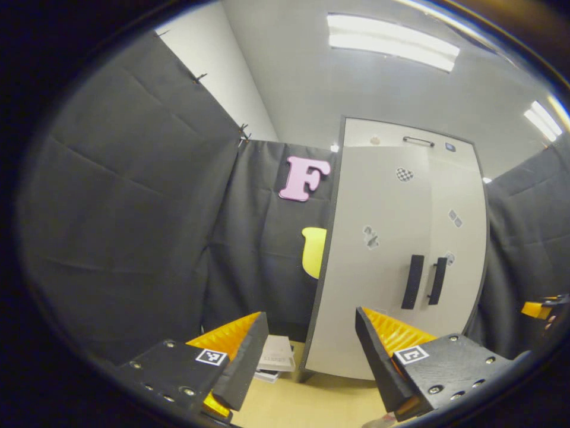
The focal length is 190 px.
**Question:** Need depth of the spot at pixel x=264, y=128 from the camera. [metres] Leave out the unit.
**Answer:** 2.323

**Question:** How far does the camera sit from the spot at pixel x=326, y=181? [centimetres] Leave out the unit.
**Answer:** 114.6

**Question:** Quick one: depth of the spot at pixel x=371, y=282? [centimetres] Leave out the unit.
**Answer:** 39.4

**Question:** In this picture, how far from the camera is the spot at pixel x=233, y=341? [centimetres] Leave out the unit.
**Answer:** 9.3

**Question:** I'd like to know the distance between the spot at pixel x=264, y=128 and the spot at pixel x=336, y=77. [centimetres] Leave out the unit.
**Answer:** 121.8

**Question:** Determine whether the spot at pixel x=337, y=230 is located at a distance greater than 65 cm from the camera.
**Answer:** nope

